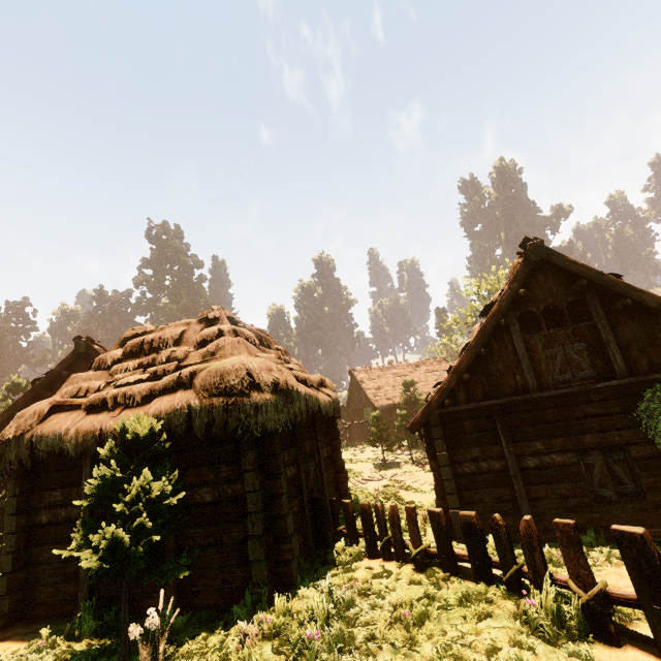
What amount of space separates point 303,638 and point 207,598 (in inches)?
133

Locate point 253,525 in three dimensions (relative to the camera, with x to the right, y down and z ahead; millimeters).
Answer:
(-1381, 3493, 5930)

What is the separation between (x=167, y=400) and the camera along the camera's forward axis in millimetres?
6652

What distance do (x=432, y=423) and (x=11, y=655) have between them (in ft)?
31.8

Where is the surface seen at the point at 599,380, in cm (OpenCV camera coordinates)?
(722, 134, 887)

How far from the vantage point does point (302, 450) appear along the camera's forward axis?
338 inches

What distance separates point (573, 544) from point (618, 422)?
21.4ft

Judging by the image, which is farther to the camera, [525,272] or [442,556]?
[525,272]

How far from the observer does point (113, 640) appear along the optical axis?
5.51m

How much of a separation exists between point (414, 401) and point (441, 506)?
21.2 m

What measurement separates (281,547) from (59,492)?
525 centimetres

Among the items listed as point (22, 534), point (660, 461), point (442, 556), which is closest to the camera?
point (442, 556)

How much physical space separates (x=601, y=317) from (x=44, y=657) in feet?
44.4

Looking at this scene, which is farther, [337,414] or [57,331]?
[57,331]

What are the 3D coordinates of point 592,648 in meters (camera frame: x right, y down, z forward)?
(2.56, 3.10, 3.23)

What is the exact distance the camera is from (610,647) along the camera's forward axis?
129 inches

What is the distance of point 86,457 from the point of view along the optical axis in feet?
23.8

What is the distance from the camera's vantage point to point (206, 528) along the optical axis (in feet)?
21.1

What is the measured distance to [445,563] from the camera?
197 inches

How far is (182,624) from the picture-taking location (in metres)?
5.57

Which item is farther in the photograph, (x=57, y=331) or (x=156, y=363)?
(x=57, y=331)

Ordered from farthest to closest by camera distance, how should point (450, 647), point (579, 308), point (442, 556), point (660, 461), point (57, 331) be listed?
point (57, 331), point (579, 308), point (660, 461), point (442, 556), point (450, 647)

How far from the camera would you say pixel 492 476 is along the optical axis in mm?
9125
